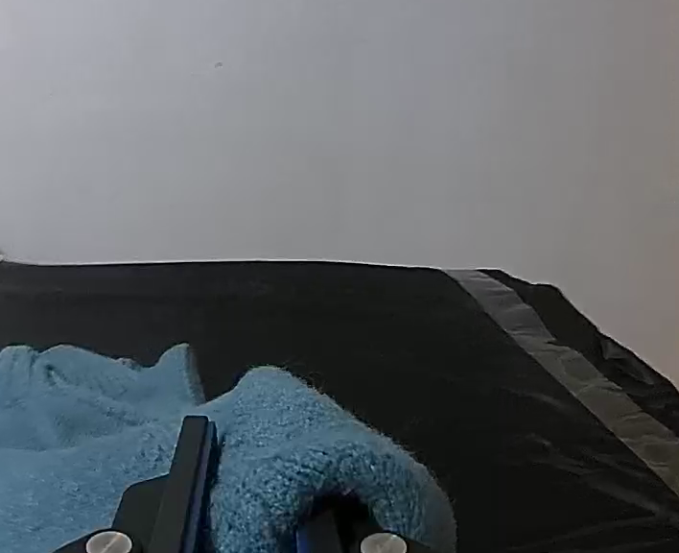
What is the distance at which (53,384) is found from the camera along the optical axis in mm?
325

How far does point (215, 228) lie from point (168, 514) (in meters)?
1.00

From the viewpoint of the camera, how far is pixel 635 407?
0.39 m

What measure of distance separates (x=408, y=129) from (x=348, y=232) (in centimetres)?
20.8

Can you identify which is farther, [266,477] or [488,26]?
[488,26]

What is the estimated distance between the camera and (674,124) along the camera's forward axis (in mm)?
910

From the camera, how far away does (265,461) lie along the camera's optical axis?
0.302 ft

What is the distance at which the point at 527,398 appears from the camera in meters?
0.39

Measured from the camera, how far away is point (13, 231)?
108.9cm

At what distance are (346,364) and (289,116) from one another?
2.160 ft

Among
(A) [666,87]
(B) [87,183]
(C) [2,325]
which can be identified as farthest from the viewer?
(B) [87,183]

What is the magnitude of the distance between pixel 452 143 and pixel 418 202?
11.6 centimetres

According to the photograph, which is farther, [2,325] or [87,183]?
[87,183]

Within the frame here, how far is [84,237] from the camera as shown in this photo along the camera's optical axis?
1078 millimetres

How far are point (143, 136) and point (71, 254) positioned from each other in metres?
0.29

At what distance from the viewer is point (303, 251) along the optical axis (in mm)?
1048

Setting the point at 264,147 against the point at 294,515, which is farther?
the point at 264,147

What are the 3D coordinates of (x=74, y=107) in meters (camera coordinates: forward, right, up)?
(1.007, -0.497, 0.326)

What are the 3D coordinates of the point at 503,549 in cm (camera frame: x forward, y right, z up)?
(25.3, 8.1, -12.8)

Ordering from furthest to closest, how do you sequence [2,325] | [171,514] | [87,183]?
[87,183]
[2,325]
[171,514]

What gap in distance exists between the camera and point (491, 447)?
33.5 cm

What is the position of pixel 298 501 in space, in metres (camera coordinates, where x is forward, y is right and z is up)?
(0.087, -0.006, -0.035)

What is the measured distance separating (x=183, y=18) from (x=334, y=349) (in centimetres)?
76.5
